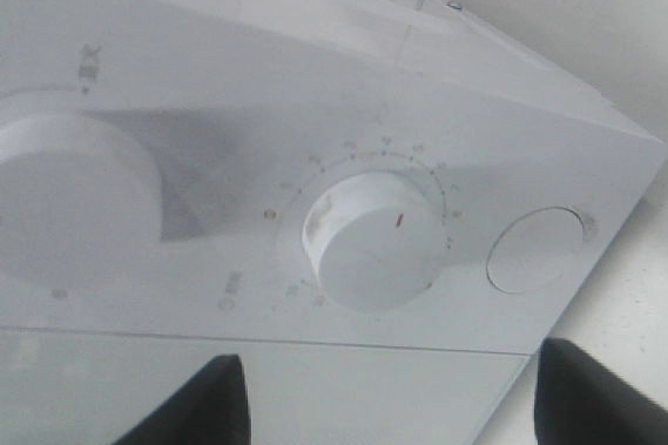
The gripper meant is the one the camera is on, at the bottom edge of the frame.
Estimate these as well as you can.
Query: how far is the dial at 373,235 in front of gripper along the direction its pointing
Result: About 4.4 cm along the axis.
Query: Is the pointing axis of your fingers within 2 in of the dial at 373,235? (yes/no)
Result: yes
